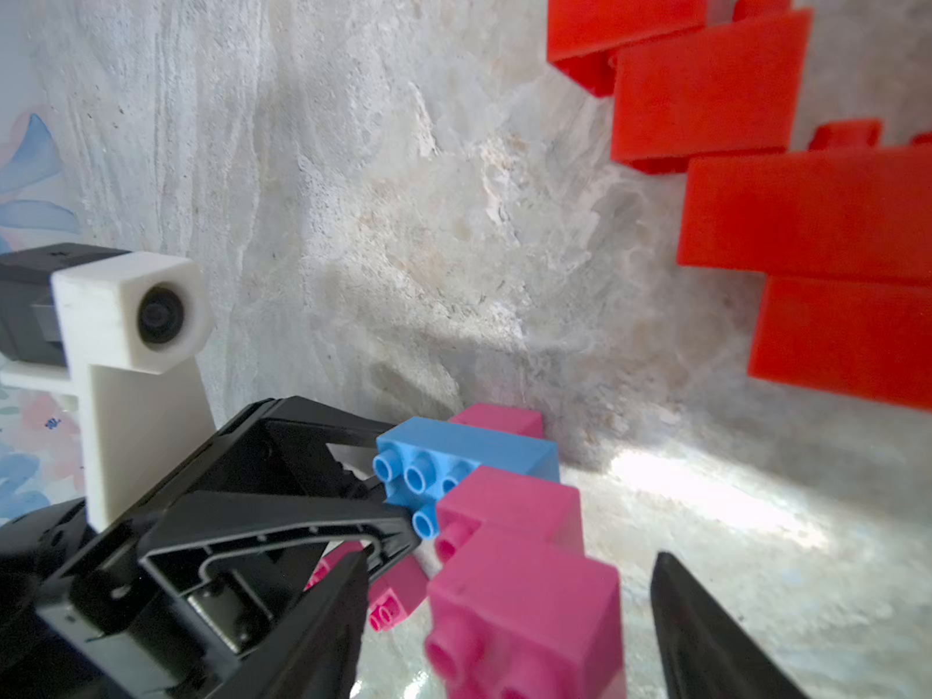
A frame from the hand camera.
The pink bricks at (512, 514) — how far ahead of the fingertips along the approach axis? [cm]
0.6 centimeters

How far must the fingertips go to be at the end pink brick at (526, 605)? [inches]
0.9 inches

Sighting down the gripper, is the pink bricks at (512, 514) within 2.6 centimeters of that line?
yep

